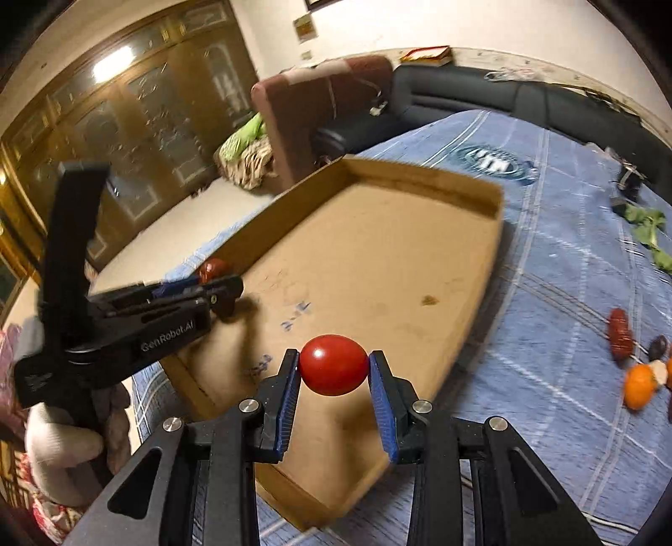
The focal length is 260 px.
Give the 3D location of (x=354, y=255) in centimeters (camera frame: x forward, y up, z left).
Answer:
(22.7, 3.0, -2.0)

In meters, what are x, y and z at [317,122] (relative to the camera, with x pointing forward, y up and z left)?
(1.292, 0.988, 0.083)

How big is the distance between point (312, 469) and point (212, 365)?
0.113 metres

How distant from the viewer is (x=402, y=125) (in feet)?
4.177

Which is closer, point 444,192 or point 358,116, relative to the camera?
point 444,192

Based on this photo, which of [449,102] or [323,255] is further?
[449,102]

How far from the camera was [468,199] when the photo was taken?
0.765ft

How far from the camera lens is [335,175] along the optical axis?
0.301 meters

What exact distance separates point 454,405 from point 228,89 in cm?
359.7

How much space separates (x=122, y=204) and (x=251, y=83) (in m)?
2.199

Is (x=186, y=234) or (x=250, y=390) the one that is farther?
(x=186, y=234)

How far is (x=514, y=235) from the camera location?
207 mm

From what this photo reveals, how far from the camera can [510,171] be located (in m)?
0.280

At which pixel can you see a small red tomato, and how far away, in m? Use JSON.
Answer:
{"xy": [333, 364], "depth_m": 0.105}

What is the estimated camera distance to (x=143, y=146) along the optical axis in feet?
6.689

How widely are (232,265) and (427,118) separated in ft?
4.698

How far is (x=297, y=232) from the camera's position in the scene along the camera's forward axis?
0.880ft

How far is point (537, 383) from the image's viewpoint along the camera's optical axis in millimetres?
124
